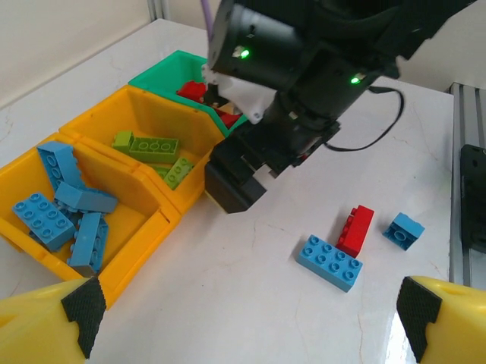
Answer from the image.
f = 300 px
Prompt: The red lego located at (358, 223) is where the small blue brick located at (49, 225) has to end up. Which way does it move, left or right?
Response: Right

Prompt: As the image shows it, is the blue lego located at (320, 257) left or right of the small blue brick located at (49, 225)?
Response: Right

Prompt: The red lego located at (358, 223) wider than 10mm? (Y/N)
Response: Y

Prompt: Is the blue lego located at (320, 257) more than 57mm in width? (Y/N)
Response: N

